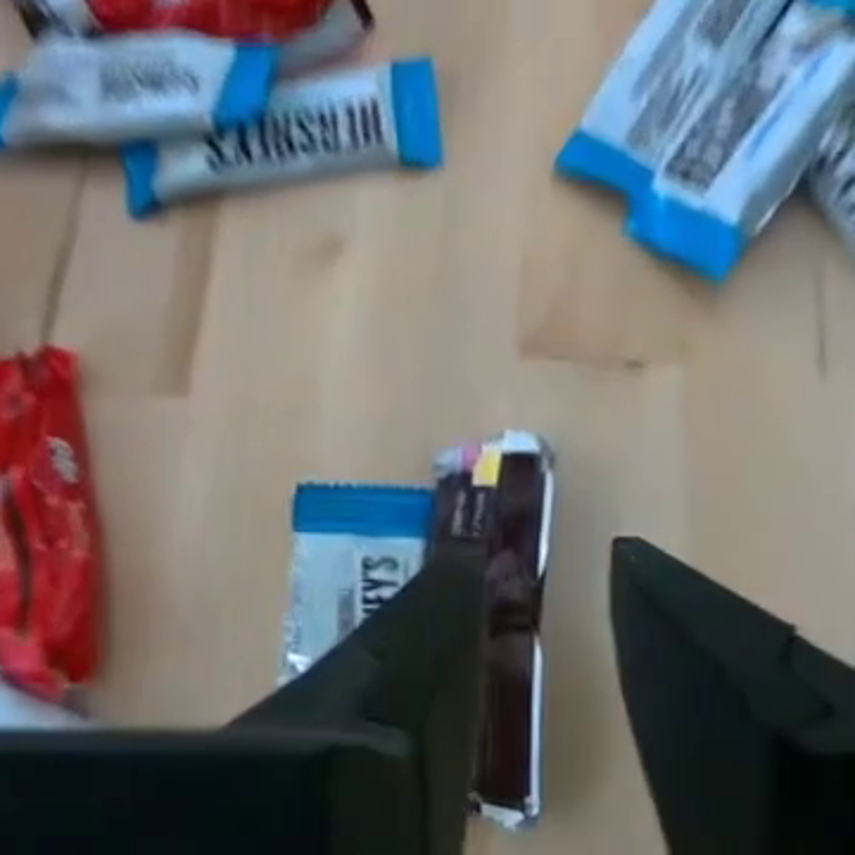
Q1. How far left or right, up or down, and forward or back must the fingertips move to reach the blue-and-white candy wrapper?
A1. Left: 6cm, up: 6cm, forward: 13cm.

